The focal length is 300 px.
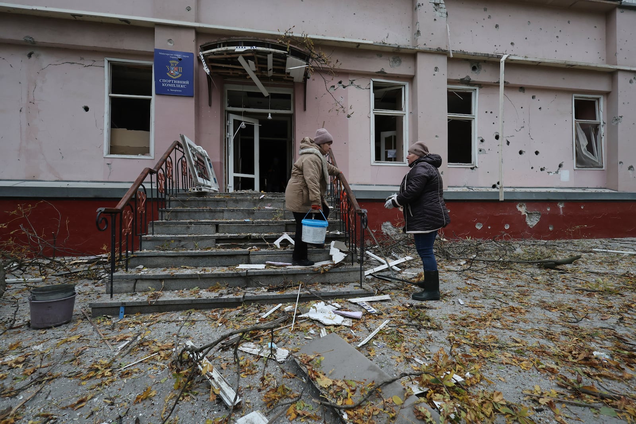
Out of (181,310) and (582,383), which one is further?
(181,310)

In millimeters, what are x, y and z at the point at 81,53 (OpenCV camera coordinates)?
(-4855, -3267, 6062)

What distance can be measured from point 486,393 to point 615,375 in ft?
3.41

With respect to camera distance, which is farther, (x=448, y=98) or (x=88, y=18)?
(x=448, y=98)

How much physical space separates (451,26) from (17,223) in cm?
1014

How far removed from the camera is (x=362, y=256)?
12.2 ft

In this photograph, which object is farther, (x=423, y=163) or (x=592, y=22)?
(x=592, y=22)

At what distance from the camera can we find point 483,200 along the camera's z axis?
276 inches

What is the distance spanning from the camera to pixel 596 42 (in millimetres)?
7953

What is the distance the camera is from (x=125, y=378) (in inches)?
82.4

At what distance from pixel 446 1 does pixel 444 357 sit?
8364 mm

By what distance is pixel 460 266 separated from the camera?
512cm

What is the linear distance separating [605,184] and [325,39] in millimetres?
8316

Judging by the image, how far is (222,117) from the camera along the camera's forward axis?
663cm

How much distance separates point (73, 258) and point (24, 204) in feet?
4.54

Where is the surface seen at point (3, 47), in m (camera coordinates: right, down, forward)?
(-6.20, -3.23, 5.81)

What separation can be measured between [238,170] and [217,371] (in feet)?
19.6

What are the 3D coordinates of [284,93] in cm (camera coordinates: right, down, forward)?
(-80, -284, 707)

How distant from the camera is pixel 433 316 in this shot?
3068mm

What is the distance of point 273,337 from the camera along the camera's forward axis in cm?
262

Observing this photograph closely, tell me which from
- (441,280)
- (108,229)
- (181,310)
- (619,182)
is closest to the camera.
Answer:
(181,310)

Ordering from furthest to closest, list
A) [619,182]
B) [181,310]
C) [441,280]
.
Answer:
[619,182]
[441,280]
[181,310]

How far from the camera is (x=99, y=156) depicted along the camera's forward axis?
240 inches
